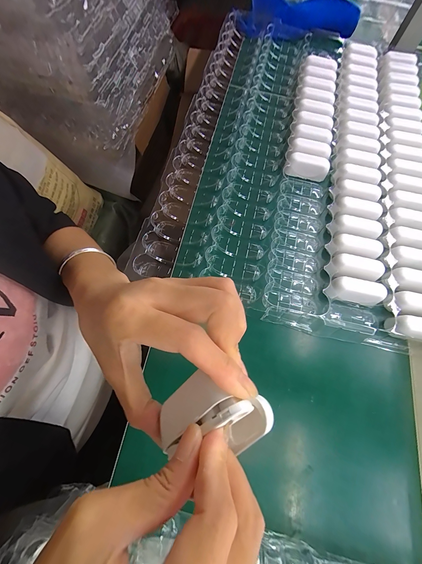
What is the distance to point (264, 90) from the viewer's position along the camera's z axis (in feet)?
1.374

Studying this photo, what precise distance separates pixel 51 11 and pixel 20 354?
64.3 cm

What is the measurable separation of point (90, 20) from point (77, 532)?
0.865 metres

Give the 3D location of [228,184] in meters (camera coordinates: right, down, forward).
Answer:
(0.025, -0.135, 0.328)

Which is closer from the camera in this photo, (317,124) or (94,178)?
(317,124)

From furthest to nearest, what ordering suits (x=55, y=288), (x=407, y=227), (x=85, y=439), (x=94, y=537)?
(x=85, y=439)
(x=407, y=227)
(x=55, y=288)
(x=94, y=537)

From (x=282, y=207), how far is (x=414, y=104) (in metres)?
0.307

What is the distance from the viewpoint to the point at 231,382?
0.123 metres

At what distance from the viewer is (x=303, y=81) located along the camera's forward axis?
15.38 inches

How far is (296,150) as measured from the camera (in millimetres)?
344

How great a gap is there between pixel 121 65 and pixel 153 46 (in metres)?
0.250

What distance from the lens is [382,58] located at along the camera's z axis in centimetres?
43.2

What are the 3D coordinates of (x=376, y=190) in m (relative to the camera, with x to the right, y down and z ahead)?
(0.233, -0.128, 0.321)

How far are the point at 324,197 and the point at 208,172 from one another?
0.173 m

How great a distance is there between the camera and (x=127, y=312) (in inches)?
5.23

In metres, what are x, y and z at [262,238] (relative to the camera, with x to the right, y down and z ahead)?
(0.070, -0.060, 0.316)

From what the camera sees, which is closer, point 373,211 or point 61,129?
point 373,211

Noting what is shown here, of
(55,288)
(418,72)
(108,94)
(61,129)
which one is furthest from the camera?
(61,129)

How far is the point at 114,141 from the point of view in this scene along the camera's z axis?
2.446 feet

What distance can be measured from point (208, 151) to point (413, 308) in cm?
34.6

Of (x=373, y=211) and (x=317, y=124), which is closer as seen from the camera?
(x=373, y=211)

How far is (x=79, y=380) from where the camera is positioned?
309 millimetres

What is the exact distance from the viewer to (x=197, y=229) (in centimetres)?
31.8
